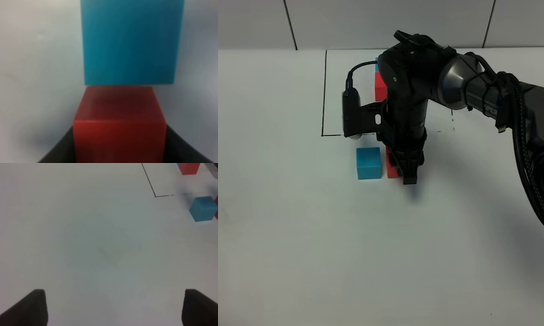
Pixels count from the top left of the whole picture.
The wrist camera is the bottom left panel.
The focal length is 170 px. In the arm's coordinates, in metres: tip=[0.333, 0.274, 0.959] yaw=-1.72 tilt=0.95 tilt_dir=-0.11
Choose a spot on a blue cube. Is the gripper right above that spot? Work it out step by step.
Blue cube: pixel (203, 208)
Going straight down, the gripper lands at: (113, 325)
Error right in the image ≈ 0.203 m
Error up in the image ≈ 0.232 m
Image right, in the arm's axes = (cos(yaw), sin(yaw)) = (cos(-1.72), sin(-1.72)) = (-0.149, -0.989)
Image up, in the arm's axes = (-sin(yaw), cos(yaw)) = (0.989, -0.149)
Move = error right × image right + error up × image up = 0.203 × (-0.149, -0.989) + 0.232 × (0.989, -0.149) = (0.199, -0.235) m
New position = tip + move = (0.333, 0.274) + (0.199, -0.235) = (0.532, 0.039) m
Length of the move = √(0.199² + (-0.235)²) = 0.308 m
Lined up (within 0.02 m)? 0.308 ≥ 0.02, so no
